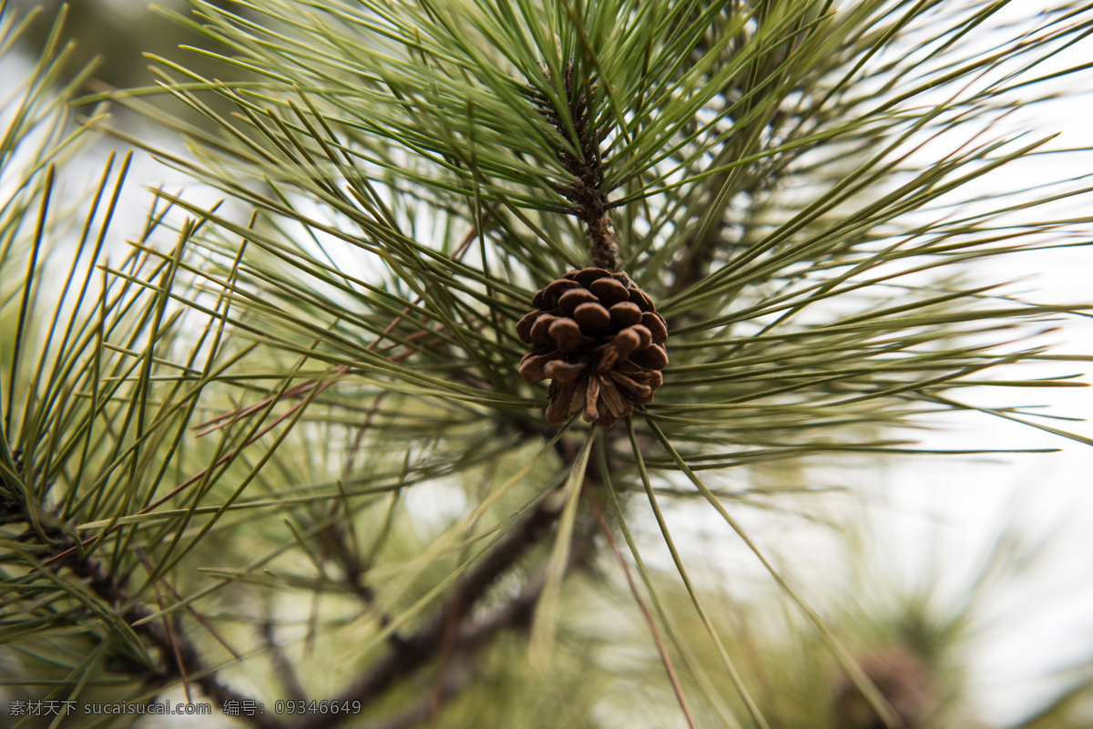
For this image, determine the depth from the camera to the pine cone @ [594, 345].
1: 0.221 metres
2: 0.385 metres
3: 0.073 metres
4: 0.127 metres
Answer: 1
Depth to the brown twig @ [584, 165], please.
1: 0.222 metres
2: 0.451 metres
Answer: 1
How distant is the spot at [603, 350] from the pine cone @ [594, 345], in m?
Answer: 0.007 metres.
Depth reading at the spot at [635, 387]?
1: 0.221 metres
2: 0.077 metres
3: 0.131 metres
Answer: 1
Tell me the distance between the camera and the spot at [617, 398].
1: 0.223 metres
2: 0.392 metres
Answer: 1
